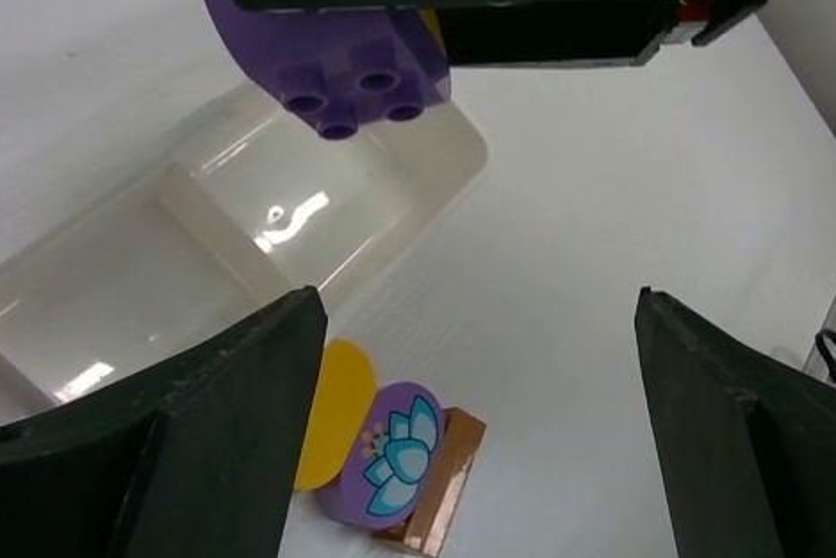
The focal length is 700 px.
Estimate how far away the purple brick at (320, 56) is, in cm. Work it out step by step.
Real span ≈ 4.9 cm
Opposite edges: (211, 16), (443, 101)
Span in pixels = √((443 - 211)² + (101 - 16)²) = 247 px
Depth = focal length × real span / span in pixels = 700 × 4.9 / 247 = 13.9 cm
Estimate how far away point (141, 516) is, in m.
0.08
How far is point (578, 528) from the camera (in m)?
0.38
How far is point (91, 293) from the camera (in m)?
0.27
